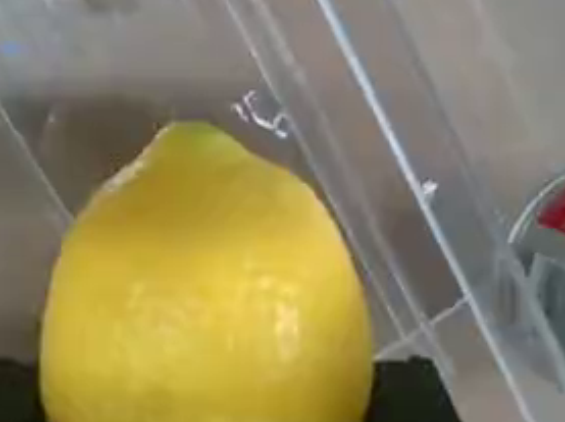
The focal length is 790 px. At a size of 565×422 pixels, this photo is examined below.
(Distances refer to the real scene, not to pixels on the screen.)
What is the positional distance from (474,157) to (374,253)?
0.047m

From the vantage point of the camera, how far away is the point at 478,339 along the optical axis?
281mm

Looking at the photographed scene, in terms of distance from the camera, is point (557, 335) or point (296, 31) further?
point (296, 31)

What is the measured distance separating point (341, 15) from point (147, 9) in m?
0.060

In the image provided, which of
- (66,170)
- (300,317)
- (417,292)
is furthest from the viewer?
(417,292)

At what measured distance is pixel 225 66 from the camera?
232 millimetres

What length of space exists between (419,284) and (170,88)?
10.7cm

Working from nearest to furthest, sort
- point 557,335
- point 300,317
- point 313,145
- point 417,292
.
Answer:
point 300,317
point 557,335
point 313,145
point 417,292

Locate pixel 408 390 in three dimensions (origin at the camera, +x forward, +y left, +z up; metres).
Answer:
(0.130, -0.020, -0.028)

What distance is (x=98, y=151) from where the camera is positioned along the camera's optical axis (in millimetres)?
226

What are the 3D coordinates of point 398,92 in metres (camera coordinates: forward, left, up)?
(0.252, -0.037, 0.038)

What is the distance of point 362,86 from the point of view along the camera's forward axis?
24.7 cm

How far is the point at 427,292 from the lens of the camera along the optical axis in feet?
0.887

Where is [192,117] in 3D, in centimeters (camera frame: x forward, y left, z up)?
(23.2, 2.7, 2.8)

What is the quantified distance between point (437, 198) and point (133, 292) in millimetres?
168

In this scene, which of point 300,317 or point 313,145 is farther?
point 313,145

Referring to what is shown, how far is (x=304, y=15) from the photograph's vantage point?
237 millimetres

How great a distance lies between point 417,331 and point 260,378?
0.167m

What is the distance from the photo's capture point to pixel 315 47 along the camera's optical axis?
240mm

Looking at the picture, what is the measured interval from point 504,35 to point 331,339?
17.3 cm

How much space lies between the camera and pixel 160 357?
111mm

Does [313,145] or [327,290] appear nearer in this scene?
[327,290]

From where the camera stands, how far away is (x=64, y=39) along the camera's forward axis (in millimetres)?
216
